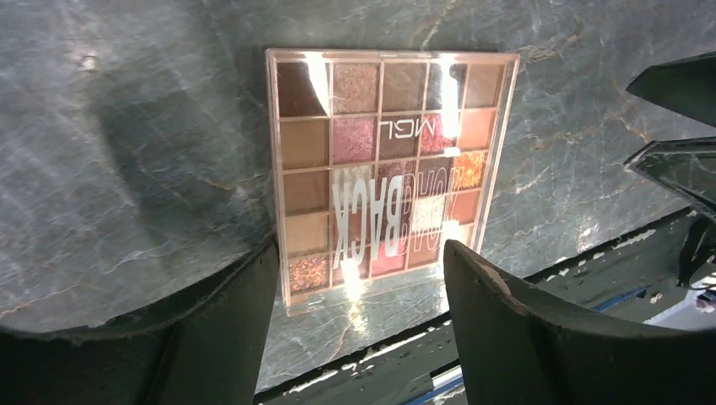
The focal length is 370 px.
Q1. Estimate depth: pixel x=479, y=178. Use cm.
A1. 17.8

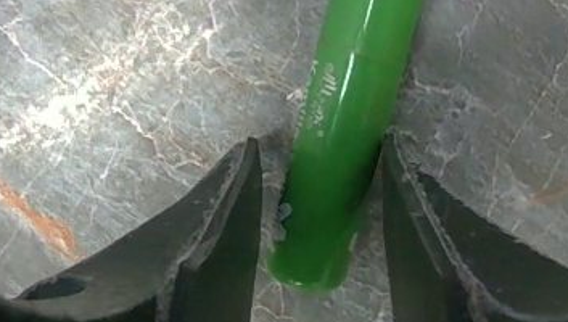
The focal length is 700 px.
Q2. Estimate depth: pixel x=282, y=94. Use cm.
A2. 15.9

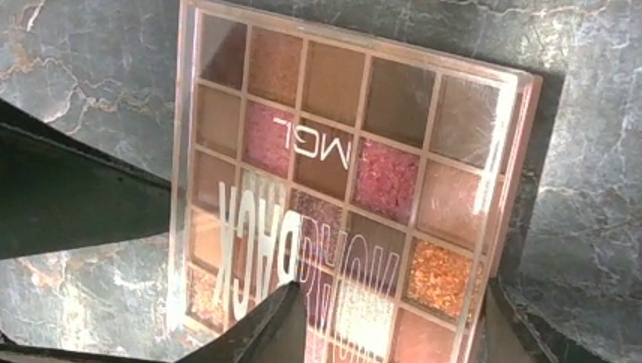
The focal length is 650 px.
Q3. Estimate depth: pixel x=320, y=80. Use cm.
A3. 16.7

